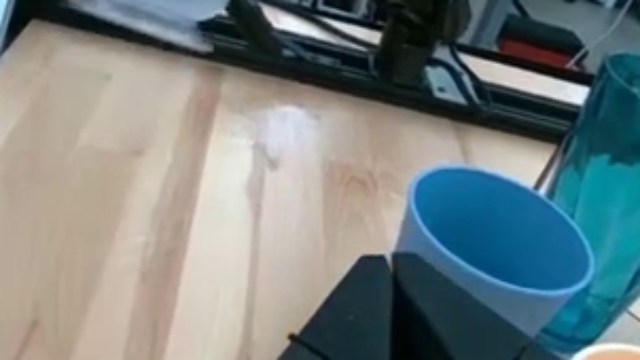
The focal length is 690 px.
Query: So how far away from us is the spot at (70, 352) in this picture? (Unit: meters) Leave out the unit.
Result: 0.357
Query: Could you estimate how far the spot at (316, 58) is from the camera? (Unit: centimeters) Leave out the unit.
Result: 68.5
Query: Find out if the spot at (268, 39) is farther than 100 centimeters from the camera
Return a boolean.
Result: false
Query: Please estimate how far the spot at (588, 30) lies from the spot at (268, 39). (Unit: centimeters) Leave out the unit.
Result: 358.8
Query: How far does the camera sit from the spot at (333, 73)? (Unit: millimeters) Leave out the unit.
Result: 676
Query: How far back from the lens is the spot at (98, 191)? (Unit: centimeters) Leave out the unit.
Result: 46.6
